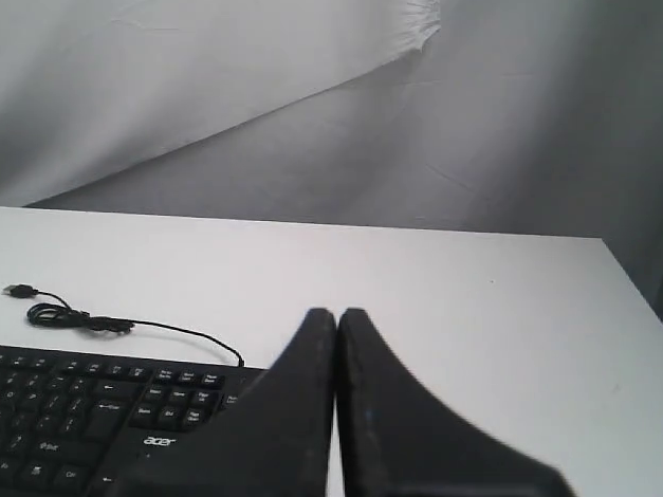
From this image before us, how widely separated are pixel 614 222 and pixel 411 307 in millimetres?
562

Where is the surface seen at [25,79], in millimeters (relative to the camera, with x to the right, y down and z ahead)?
(-523, -289, 888)

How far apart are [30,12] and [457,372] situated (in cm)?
85.1

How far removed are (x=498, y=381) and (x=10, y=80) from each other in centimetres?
91.1

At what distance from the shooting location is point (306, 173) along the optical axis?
93.9 centimetres

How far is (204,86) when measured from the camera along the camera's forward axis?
869mm

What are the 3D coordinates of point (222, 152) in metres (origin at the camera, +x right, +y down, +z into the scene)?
(-0.196, -0.172, 0.931)

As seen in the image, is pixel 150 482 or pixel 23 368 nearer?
pixel 150 482

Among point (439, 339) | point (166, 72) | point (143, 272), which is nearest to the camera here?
point (439, 339)

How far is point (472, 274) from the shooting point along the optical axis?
62.6cm

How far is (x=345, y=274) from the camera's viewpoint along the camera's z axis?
2.037ft

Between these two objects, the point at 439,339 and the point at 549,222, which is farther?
the point at 549,222

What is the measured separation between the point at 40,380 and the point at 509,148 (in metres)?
0.75

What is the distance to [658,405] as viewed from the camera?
45.0cm

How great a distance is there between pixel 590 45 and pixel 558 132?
13.7cm

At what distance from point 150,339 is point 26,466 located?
165 mm

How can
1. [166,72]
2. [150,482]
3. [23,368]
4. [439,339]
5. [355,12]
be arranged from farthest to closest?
[166,72]
[355,12]
[439,339]
[23,368]
[150,482]

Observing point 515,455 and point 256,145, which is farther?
point 256,145

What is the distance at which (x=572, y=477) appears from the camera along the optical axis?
1.275 feet

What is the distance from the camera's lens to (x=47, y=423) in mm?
393

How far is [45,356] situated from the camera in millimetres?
456

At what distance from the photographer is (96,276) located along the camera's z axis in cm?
61.1

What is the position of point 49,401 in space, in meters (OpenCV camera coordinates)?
(-0.218, 0.118, 0.412)
